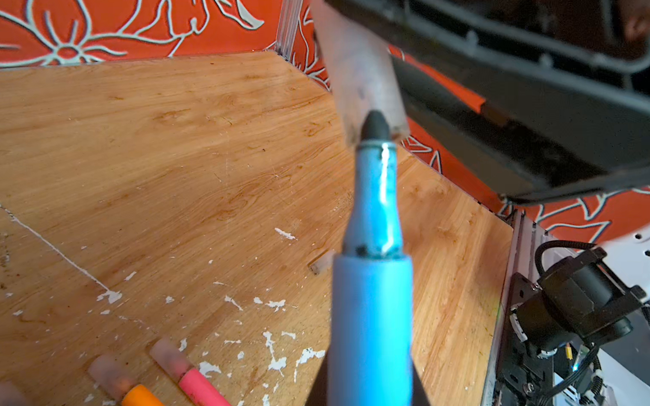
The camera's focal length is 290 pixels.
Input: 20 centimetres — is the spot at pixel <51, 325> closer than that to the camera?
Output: no
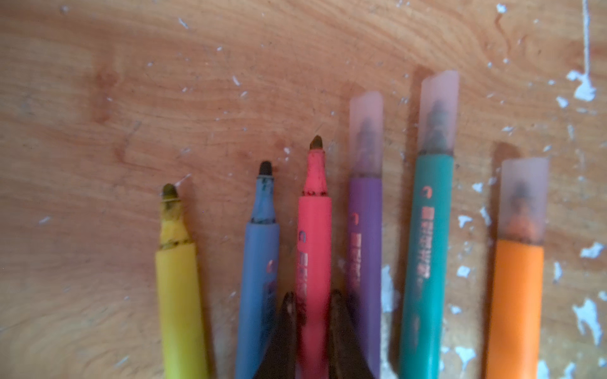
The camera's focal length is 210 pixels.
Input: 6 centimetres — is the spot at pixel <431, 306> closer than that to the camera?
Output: no
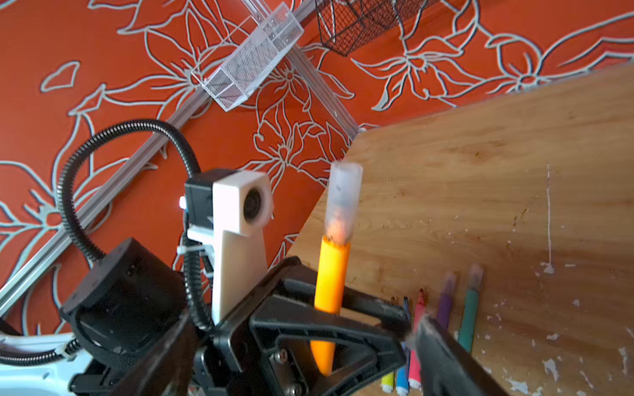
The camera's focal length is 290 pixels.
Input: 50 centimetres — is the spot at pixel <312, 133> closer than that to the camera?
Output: no
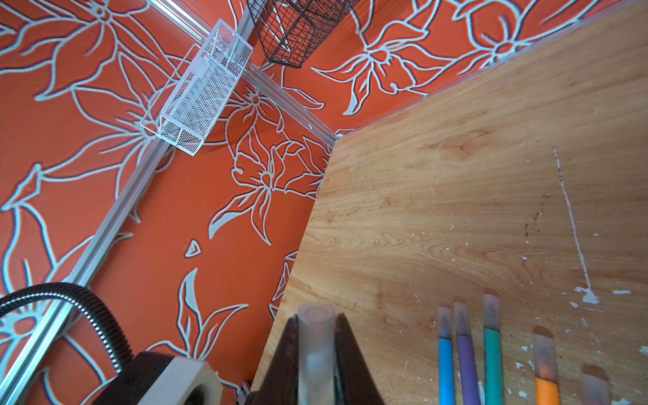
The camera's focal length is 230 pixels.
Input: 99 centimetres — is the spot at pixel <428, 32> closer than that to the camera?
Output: yes
